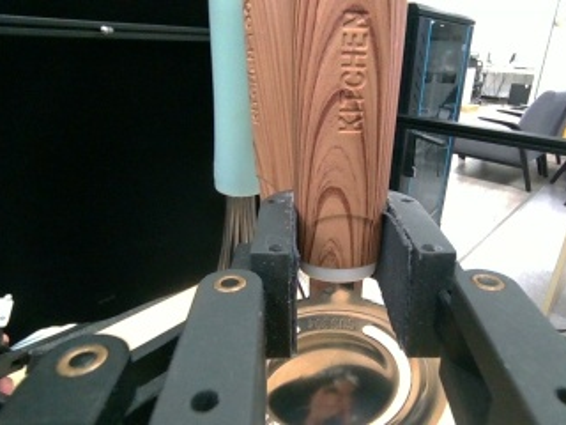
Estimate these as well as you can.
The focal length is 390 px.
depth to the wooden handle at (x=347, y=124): 0.085 meters
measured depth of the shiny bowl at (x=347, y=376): 0.091 meters
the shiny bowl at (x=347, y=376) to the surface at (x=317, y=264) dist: 0.028 meters
